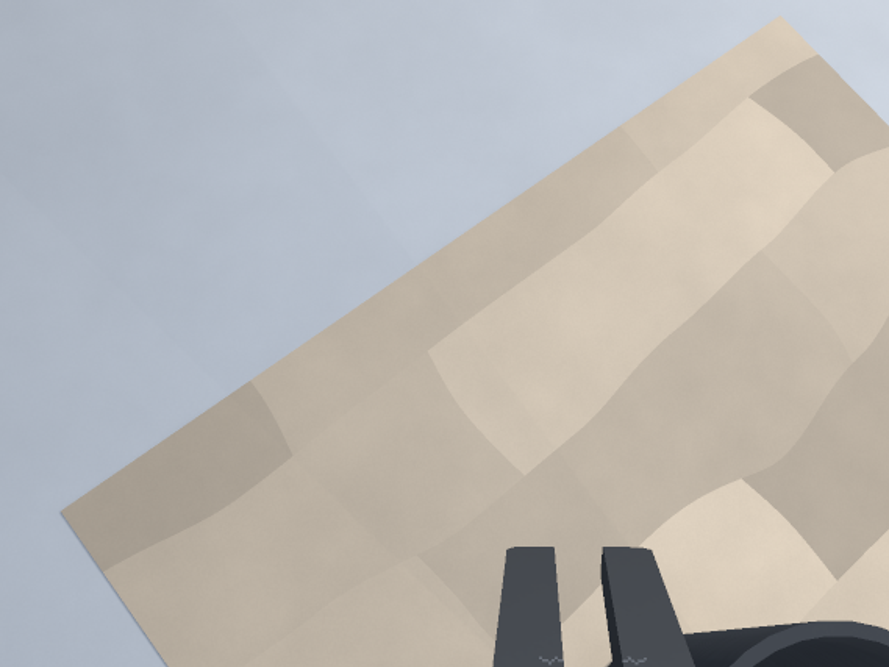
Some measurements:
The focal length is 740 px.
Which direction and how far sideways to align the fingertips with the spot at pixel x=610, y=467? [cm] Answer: My estimate is 3cm to the right.
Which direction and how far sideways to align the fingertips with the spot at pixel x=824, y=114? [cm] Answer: My estimate is 13cm to the right.
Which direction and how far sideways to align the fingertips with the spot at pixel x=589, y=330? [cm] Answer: My estimate is 2cm to the right.
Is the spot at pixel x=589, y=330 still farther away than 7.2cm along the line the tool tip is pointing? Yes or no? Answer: yes
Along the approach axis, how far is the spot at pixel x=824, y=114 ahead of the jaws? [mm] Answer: Roughly 253mm ahead of the tips.
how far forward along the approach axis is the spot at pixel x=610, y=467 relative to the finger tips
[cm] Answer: Approximately 13cm.
